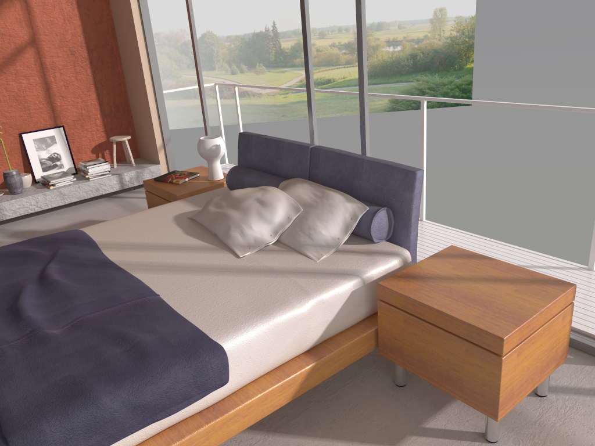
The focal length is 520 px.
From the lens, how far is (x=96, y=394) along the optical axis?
67.1 inches

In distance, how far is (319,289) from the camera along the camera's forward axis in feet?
7.61

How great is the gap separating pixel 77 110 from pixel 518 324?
5392 mm

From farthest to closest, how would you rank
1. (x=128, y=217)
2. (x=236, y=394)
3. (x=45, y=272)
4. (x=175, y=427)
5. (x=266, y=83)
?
(x=266, y=83)
(x=128, y=217)
(x=45, y=272)
(x=236, y=394)
(x=175, y=427)

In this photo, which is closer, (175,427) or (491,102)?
(175,427)

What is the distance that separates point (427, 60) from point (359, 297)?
21220mm

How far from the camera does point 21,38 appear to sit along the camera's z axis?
17.5 ft

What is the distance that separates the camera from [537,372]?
2145mm

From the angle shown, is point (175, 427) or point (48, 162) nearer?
point (175, 427)

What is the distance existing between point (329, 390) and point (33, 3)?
200 inches

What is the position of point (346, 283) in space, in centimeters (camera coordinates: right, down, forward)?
(23, 28, 238)

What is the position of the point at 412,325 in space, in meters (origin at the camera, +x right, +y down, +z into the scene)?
(0.50, 0.44, 2.23)

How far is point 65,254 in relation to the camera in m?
2.85

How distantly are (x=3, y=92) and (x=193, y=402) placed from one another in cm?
480

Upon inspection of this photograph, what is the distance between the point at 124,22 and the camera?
5.64 metres

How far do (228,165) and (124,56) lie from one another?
173 centimetres

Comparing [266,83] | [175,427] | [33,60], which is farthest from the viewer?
[266,83]

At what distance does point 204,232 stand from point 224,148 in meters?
1.16

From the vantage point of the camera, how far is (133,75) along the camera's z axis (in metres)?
5.86

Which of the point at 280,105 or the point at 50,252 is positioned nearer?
the point at 50,252

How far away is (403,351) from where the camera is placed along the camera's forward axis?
2.33 m

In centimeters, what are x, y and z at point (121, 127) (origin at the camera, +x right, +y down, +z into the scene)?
(-212, -115, 621)

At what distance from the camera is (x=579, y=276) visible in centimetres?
322
